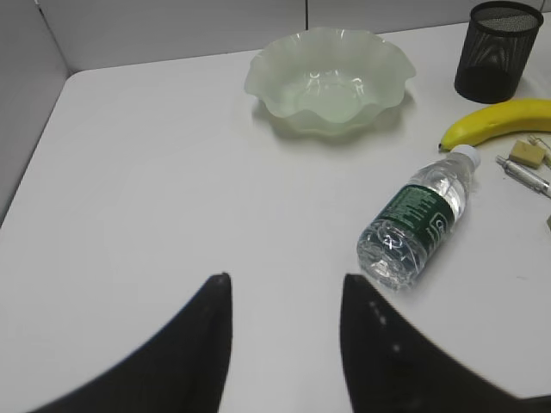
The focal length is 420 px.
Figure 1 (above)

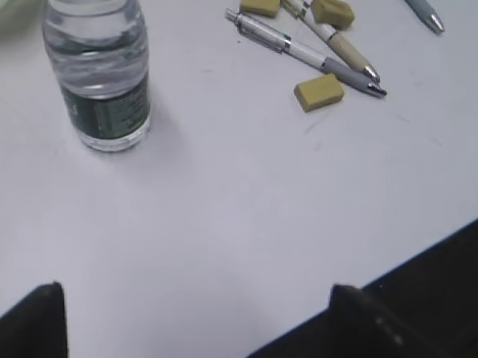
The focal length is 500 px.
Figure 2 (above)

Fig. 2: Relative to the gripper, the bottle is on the left.
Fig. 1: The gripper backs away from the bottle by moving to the left.
